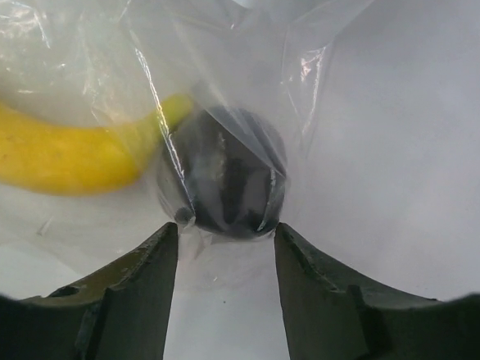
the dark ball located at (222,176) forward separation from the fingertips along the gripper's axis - 10 mm
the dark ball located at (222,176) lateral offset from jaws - Left 1 mm
